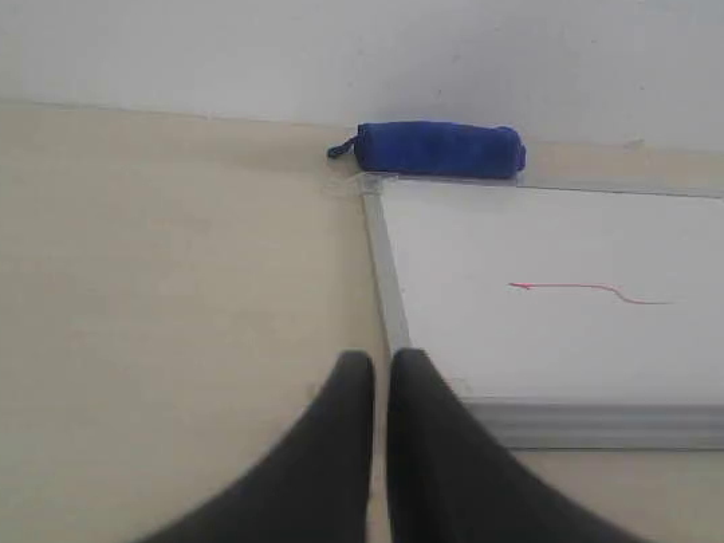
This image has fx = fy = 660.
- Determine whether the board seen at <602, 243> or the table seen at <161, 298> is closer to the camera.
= table
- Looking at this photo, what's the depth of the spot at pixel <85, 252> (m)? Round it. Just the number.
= 0.45
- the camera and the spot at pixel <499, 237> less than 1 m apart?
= Yes
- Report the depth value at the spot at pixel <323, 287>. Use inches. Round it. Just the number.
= 17
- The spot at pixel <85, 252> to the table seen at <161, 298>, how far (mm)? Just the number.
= 75
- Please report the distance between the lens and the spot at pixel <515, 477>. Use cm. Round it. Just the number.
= 8
